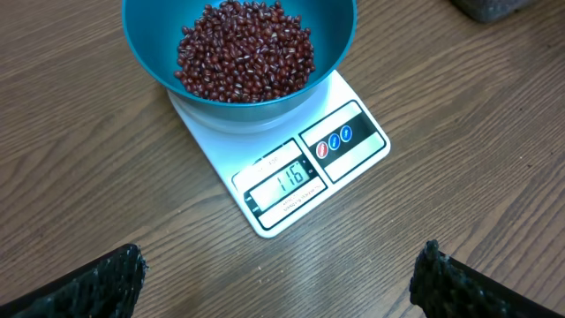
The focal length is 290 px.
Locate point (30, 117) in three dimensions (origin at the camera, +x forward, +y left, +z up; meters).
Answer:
(0.276, 0.247, 0.041)

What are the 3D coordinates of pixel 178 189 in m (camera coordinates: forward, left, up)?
(0.264, 0.097, -0.027)

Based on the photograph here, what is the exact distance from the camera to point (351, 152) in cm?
26.6

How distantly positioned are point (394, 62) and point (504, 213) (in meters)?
0.19

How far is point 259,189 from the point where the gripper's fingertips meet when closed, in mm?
156

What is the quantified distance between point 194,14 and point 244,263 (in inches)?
9.07

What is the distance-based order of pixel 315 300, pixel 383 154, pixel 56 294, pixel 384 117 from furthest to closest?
pixel 384 117 > pixel 383 154 > pixel 315 300 > pixel 56 294

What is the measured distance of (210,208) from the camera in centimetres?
26.0

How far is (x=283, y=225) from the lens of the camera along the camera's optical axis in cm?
24.5

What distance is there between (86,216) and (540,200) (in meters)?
0.43

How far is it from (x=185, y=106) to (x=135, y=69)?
102 millimetres

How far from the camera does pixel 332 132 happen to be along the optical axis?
268 millimetres

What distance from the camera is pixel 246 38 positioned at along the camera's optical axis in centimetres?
24.7

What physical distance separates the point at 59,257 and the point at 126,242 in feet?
0.18

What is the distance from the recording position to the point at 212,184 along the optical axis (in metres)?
0.27

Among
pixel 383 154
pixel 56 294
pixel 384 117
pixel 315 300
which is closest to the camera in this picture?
pixel 56 294

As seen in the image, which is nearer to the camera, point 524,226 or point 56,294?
point 56,294

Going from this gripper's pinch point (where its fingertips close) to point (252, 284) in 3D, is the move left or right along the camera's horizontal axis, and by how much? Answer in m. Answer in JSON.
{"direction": "left", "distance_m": 0.025}

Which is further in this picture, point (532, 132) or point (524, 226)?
point (532, 132)

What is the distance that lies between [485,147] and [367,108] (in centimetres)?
12.9

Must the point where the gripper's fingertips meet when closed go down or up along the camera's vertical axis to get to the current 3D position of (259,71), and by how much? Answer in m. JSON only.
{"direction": "up", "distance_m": 0.107}

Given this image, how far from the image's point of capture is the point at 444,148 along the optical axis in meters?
0.29

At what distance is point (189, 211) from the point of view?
258 millimetres

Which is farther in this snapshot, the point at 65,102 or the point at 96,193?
the point at 65,102

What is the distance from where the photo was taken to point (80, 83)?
0.953 ft

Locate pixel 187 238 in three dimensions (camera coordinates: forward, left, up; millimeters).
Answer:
(251, 84, -68)

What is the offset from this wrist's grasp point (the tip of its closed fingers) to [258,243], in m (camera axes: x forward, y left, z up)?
(0.158, 0.022, -0.040)
